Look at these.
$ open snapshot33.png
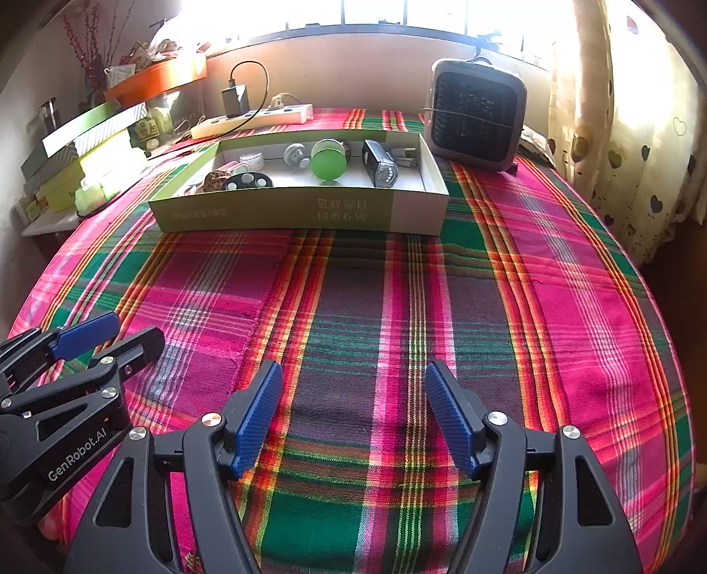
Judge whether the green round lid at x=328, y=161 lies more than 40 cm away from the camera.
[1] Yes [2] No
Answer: [2] No
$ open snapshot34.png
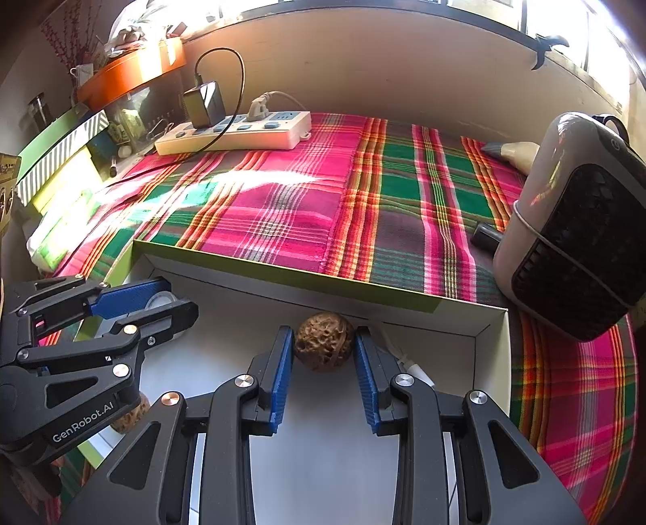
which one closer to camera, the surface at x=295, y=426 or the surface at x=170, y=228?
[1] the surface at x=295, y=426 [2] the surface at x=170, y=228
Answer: [1] the surface at x=295, y=426
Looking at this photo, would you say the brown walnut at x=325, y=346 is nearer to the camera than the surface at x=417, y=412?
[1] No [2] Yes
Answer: [1] No
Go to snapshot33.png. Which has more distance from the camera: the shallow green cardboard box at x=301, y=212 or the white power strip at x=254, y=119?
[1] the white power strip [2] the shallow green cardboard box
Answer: [1] the white power strip
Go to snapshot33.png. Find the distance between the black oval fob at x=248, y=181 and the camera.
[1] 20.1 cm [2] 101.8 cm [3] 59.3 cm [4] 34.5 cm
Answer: [1] 20.1 cm
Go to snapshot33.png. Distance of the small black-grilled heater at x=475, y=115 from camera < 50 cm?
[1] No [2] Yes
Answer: [2] Yes
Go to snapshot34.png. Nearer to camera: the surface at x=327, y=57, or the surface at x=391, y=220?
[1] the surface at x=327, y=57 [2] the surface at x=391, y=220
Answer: [2] the surface at x=391, y=220
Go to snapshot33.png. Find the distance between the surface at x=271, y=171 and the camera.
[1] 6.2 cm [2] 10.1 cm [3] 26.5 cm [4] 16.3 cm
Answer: [3] 26.5 cm
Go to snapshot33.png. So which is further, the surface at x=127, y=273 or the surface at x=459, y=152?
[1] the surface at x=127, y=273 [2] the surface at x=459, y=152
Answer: [2] the surface at x=459, y=152
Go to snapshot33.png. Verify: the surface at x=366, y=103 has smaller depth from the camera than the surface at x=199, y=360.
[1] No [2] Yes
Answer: [1] No
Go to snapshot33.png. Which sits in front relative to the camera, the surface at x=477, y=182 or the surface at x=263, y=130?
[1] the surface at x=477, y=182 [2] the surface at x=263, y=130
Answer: [1] the surface at x=477, y=182
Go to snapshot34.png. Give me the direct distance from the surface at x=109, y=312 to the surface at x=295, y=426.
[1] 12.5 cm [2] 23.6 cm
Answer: [1] 12.5 cm
